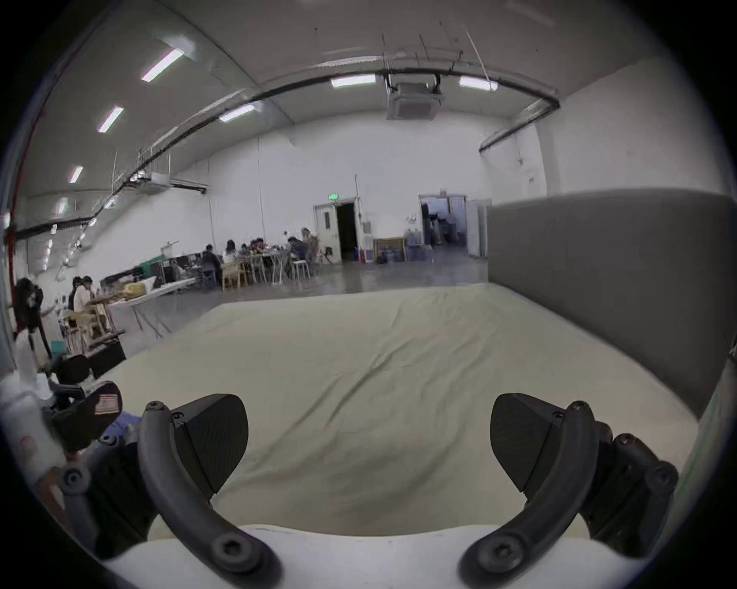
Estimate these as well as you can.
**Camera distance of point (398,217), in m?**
About 7.082 m

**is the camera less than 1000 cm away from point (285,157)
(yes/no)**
Yes

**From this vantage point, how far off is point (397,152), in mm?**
About 6421 mm

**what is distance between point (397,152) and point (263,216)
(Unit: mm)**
About 5258 mm

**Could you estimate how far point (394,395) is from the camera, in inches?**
About 18.1 in

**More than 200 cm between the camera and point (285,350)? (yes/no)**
No

